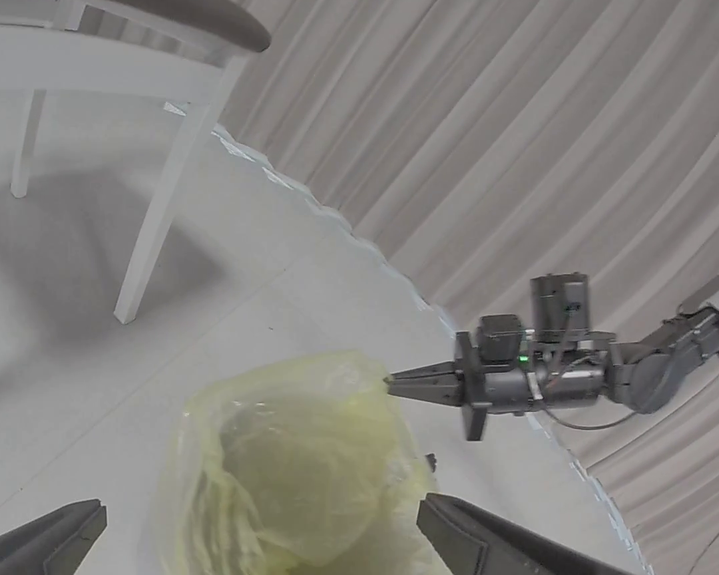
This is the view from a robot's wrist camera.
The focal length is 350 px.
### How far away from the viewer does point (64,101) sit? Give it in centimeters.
81.5 centimeters

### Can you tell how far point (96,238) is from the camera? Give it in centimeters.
52.4 centimeters

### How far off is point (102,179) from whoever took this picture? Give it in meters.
0.658 meters

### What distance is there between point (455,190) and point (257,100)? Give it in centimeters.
84.4 centimeters

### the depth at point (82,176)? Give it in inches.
24.4 inches

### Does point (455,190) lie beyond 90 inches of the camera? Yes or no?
no

